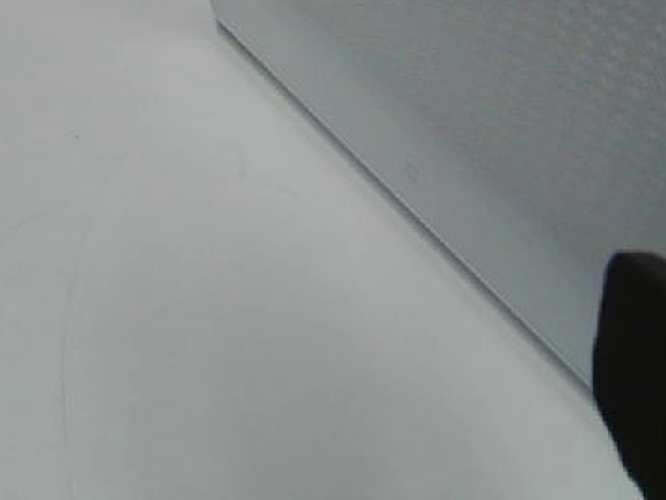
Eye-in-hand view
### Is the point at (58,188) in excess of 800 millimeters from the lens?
no

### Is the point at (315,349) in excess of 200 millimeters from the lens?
yes

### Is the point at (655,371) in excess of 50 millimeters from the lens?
yes

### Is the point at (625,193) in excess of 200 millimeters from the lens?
yes

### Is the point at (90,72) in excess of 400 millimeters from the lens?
yes

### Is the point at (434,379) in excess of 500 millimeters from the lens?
no

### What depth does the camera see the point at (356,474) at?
It's roughly 396 millimeters from the lens.

